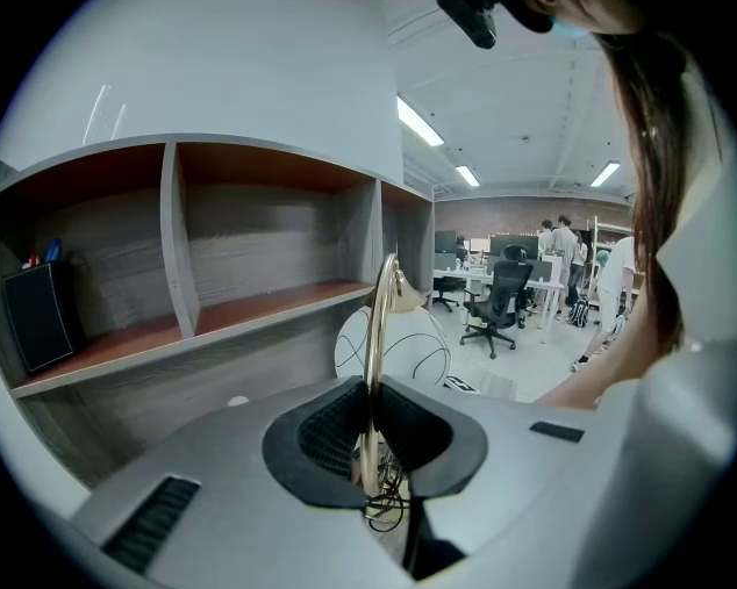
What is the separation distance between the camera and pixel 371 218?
11.90 inches

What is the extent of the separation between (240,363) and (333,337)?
21.7cm

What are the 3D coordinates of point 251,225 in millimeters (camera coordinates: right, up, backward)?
(-195, 115, -250)

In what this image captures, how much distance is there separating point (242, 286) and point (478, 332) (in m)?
2.148

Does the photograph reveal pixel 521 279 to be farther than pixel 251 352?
Yes

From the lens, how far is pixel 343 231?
1.169ft

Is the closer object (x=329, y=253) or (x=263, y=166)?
(x=263, y=166)

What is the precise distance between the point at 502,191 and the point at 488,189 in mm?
348

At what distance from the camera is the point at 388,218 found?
0.496m

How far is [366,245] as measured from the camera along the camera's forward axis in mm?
324

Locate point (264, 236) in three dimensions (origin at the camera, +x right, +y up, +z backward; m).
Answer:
(-0.180, 0.101, -0.269)

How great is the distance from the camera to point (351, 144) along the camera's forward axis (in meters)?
0.357

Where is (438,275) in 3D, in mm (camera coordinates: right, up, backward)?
(998, 265, -2381)

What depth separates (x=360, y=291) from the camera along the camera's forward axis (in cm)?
29.4

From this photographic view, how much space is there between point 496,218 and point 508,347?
11.647 ft

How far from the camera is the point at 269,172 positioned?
0.668ft

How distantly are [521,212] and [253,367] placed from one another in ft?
17.295

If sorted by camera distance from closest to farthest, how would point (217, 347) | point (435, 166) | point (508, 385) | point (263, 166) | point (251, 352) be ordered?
point (263, 166) < point (217, 347) < point (251, 352) < point (508, 385) < point (435, 166)

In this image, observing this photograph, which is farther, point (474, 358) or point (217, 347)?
point (474, 358)

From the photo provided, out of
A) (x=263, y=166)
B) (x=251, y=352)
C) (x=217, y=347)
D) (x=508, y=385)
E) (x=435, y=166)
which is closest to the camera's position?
(x=263, y=166)

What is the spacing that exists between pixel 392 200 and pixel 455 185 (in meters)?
4.552

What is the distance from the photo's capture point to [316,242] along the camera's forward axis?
0.344 m

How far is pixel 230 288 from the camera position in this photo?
9.54 inches
